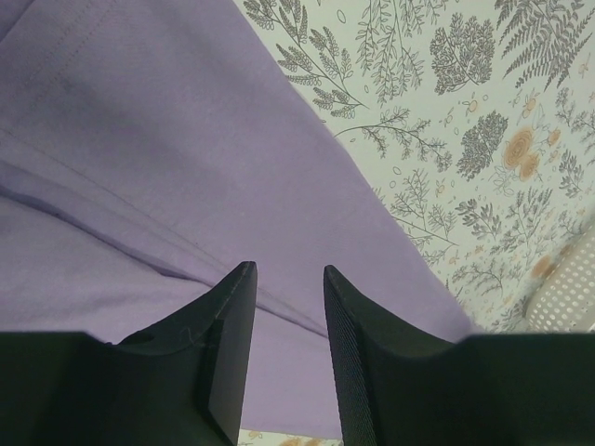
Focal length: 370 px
* **depth to pixel (219, 296):** 10.3 cm
* **pixel (382, 247) observed depth:** 32.1 cm
* **distance camera to pixel (525, 299):** 56.1 cm
* **pixel (70, 253) observed depth:** 19.3 cm
* **pixel (310, 426) depth from viewpoint:** 42.2 cm
* **more distant of pixel (456, 174) / pixel (474, 221):** Pixel (474, 221)
